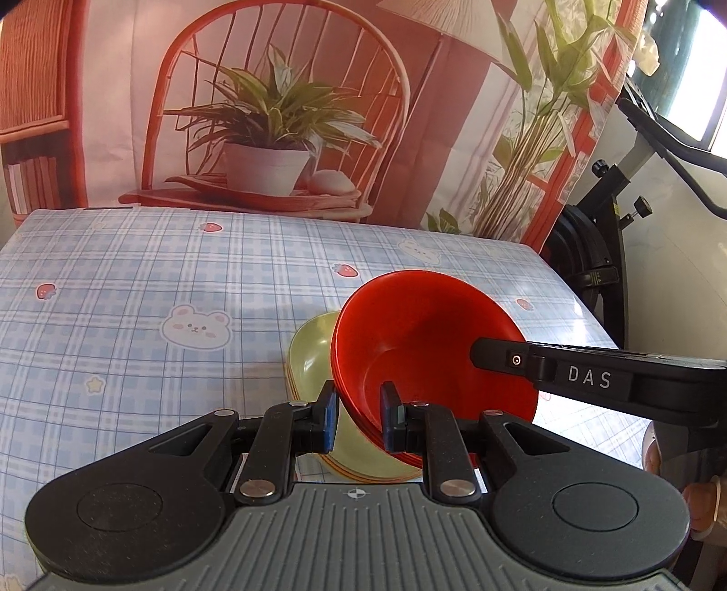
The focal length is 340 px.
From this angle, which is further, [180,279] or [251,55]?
[251,55]

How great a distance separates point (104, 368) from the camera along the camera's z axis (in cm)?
22.8

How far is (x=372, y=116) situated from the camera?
19.75 inches

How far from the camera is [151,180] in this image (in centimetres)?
47.0

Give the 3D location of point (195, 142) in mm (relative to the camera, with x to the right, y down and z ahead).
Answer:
(-254, -261, 447)

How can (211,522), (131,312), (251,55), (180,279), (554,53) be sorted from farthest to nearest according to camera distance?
(554,53) → (251,55) → (180,279) → (131,312) → (211,522)

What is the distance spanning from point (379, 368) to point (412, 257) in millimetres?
310

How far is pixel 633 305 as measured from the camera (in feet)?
2.836

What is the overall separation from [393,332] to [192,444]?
144 millimetres

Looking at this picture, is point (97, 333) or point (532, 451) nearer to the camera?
point (532, 451)

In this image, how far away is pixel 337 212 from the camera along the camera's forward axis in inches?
24.68

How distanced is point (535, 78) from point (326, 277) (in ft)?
1.864

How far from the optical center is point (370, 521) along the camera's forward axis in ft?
0.166

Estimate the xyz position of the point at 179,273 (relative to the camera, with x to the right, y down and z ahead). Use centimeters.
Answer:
(-19.3, -3.8, 33.3)

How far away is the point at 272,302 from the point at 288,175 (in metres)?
0.295

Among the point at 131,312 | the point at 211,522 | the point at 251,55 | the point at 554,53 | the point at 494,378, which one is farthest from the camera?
the point at 554,53

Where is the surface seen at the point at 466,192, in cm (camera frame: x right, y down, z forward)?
(23.2, -24.5, 66.5)

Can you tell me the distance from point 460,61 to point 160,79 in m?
0.481

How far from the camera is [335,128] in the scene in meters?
0.501

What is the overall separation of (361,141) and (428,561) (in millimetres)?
587

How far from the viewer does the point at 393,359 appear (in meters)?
0.203

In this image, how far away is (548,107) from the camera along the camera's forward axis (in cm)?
53.2

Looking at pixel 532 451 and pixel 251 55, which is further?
pixel 251 55
